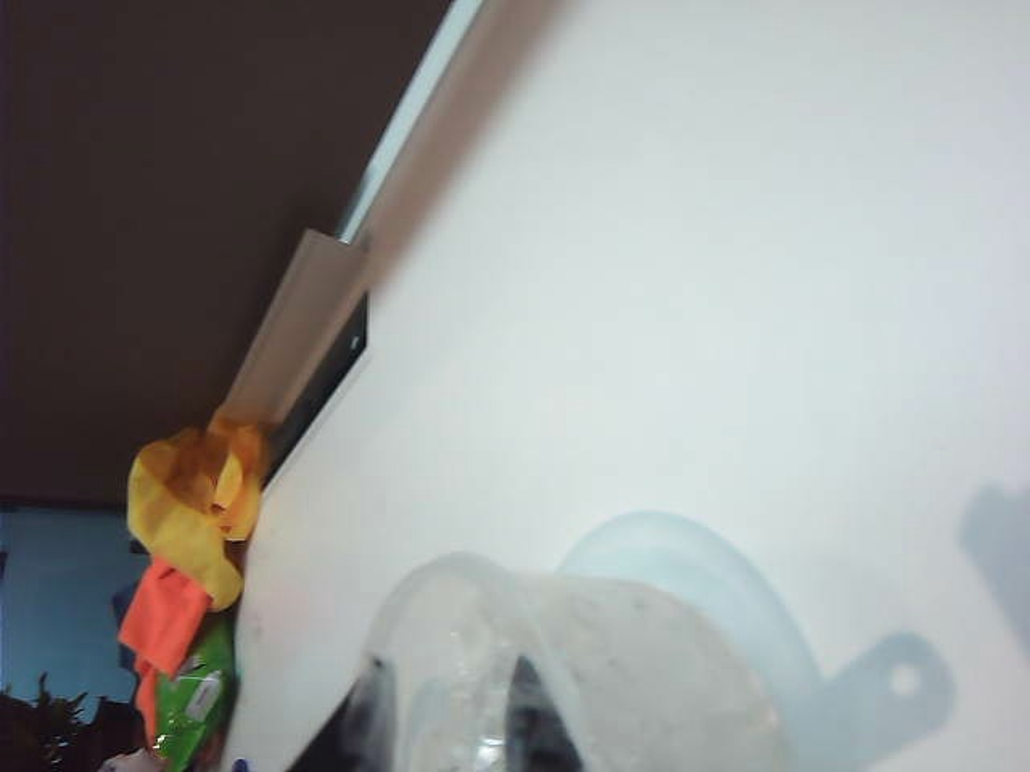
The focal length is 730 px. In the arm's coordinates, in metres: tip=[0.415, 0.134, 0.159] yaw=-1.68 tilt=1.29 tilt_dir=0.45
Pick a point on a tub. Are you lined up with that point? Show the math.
Tub: pixel (644, 677)
Spot straight below the gripper: (1014, 690)
Error right in the picture ≈ -0.076 m
Error up in the picture ≈ 0.002 m
Picture right, in the arm's axes = (cos(yaw), sin(yaw)) = (cos(-1.68), sin(-1.68)) = (-0.109, -0.994)
Picture up, in the arm's axes = (-sin(yaw), cos(yaw)) = (0.994, -0.109)
Move = error right · picture right + error up · picture up = -0.076 · (-0.109, -0.994) + 0.002 · (0.994, -0.109) = (0.010, 0.075) m
Target = tip + move = (0.415, 0.134) + (0.010, 0.075) = (0.425, 0.209) m
Length of the move = √(0.010² + 0.075²) = 0.076 m
Lined up (within 0.02 m)? 0.076 ≥ 0.02, so no
